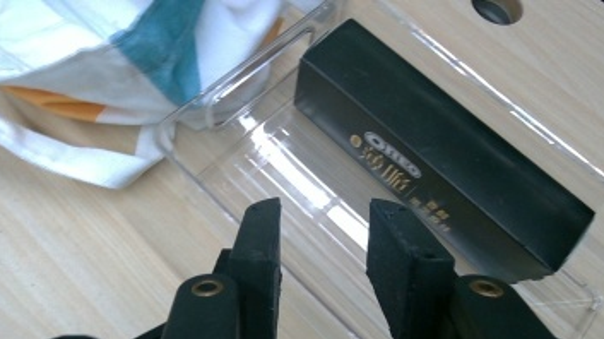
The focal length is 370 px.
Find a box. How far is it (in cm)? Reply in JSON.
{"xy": [497, 208], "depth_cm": 20.0}
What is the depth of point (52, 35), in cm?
25.1
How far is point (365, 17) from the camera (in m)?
0.32
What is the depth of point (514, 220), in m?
0.20
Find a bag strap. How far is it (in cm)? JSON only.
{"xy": [108, 168], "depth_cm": 22.6}
